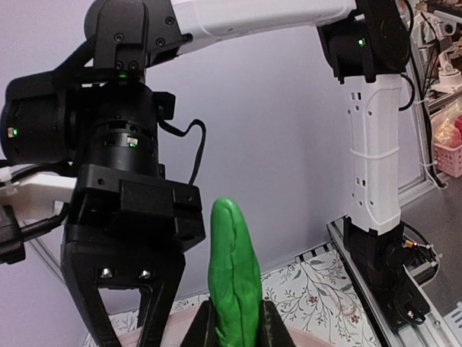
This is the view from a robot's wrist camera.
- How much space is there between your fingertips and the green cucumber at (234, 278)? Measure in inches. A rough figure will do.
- Estimated at 1 in.
